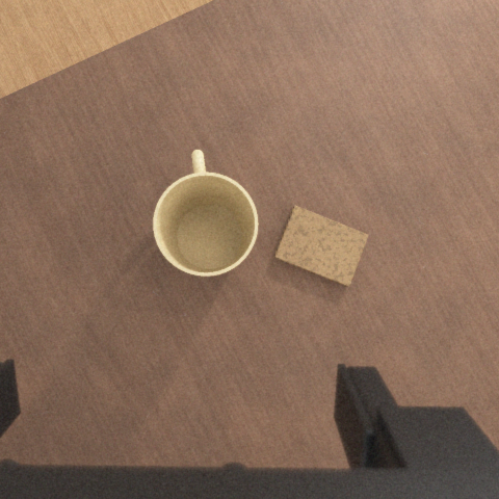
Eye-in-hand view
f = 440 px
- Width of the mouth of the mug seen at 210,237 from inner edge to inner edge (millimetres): 77 millimetres
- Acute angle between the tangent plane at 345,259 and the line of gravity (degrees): 90 deg
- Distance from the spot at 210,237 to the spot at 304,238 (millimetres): 95 millimetres
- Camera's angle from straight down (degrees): 6 deg
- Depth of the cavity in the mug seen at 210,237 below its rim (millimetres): 99 millimetres
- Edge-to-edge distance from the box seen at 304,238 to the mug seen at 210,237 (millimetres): 33 millimetres
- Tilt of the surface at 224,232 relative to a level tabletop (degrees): 0 deg
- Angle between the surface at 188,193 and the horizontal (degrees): 87 deg
